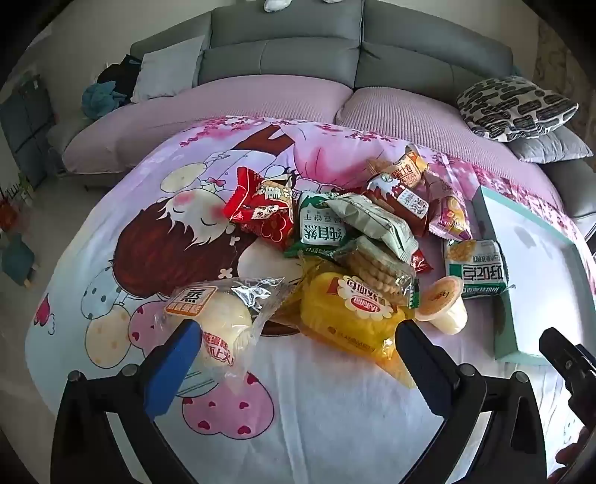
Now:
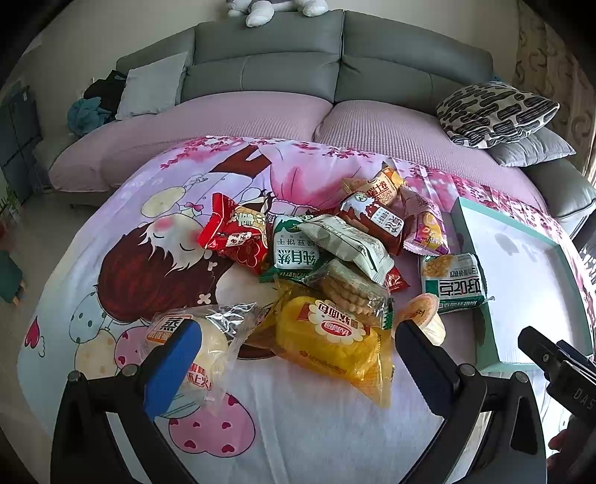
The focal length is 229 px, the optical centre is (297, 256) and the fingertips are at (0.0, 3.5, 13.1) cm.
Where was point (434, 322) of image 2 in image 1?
[457, 305]
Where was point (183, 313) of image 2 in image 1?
[205, 285]
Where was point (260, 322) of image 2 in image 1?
[286, 298]
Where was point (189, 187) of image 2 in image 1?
[210, 163]
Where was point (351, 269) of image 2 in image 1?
[379, 247]
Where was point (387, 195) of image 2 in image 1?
[412, 178]
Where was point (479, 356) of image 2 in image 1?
[498, 345]
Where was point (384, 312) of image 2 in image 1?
[411, 291]
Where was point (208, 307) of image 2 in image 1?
[233, 280]
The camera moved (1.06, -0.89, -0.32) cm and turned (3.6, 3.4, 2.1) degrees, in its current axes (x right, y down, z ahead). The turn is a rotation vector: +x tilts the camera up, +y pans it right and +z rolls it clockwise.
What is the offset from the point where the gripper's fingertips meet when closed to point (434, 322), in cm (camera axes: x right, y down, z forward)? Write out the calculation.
In image 1: (457, 305)
Lens distortion: too large to triangulate
Depth by eye ≈ 14.5 cm
Right of the camera ≈ 10.4 cm
Down from the camera ≈ 5.0 cm
Offset = (right, down, depth) − fingertips = (10.4, 5.0, 14.5) − (0.0, 3.5, 13.1) = (10.4, 1.5, 1.4) cm
Between the fingers? no
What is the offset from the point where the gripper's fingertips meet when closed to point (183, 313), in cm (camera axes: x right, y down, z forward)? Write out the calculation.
In image 1: (205, 285)
Lens distortion: too large to triangulate
Depth by eye ≈ 13.5 cm
Right of the camera ≈ -7.6 cm
Down from the camera ≈ 3.8 cm
Offset = (right, down, depth) − fingertips = (-7.6, 3.8, 13.5) − (0.0, 3.5, 13.1) = (-7.6, 0.3, 0.4) cm
Between the fingers? no
